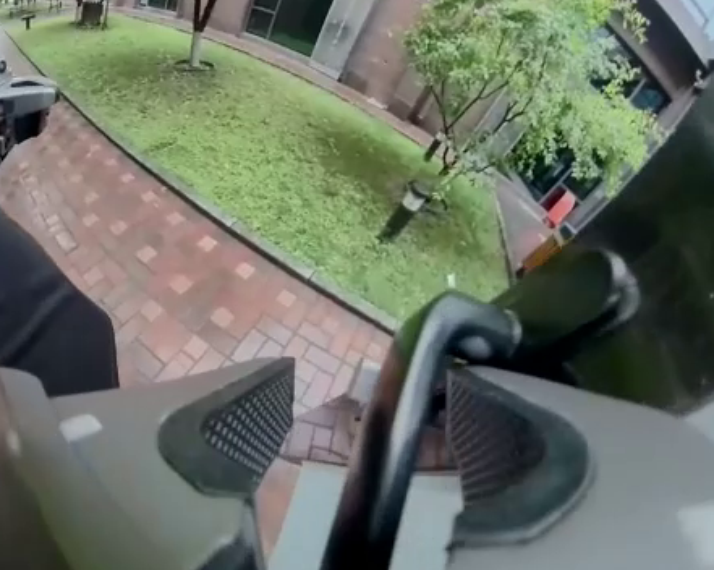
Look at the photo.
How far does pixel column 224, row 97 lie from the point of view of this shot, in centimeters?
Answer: 225.2 cm.
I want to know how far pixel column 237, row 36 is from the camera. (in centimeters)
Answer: 421.2 cm.
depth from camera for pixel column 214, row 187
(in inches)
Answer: 61.1 in.
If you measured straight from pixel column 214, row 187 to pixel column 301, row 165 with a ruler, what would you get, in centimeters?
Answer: 86.4 cm.
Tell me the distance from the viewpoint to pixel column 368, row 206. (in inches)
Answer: 84.5 in.
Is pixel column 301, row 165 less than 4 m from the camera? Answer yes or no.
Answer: Yes.
